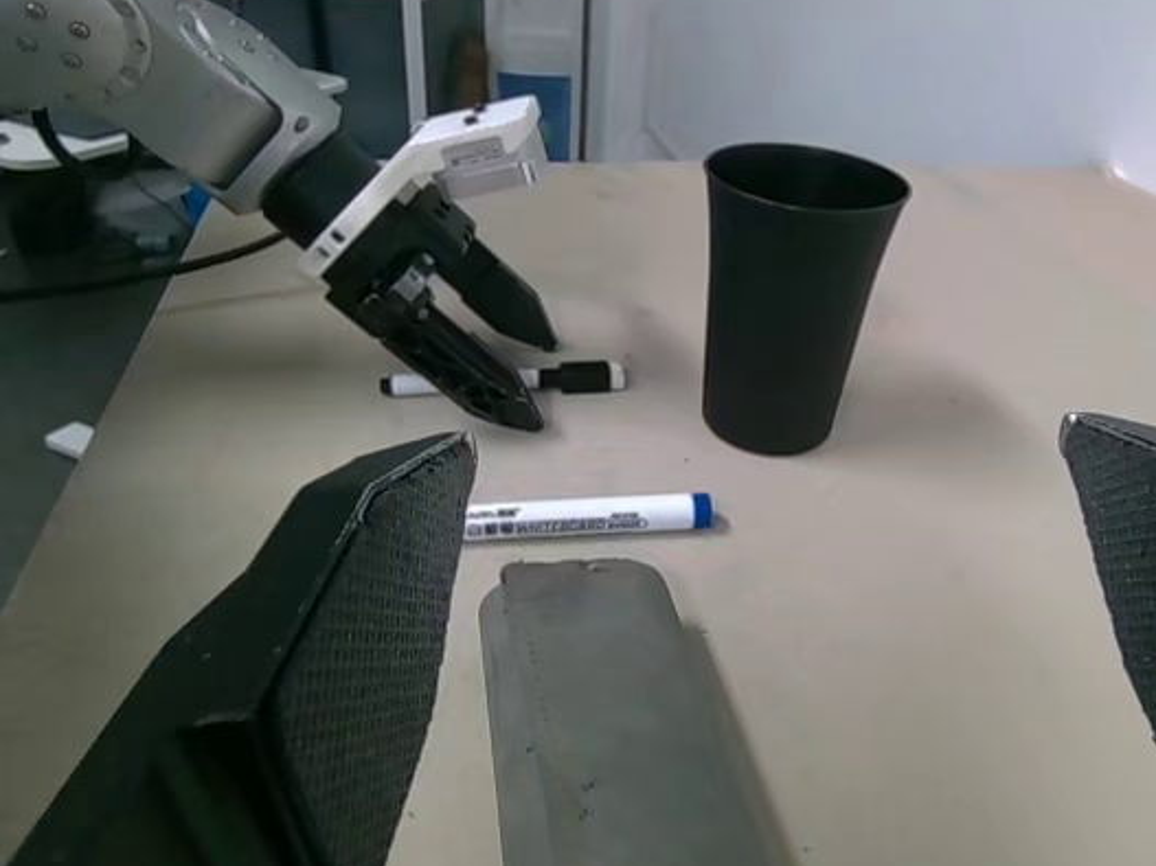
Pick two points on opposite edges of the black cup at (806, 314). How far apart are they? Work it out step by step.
Actual size: about 12.4 cm
Edge pixels: (805, 451), (808, 148)
Size in pixels = sqrt((808 - 805)^2 + (451 - 148)^2) = 303 px
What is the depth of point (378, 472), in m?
0.081
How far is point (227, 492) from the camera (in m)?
0.300
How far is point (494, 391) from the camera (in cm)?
33.6
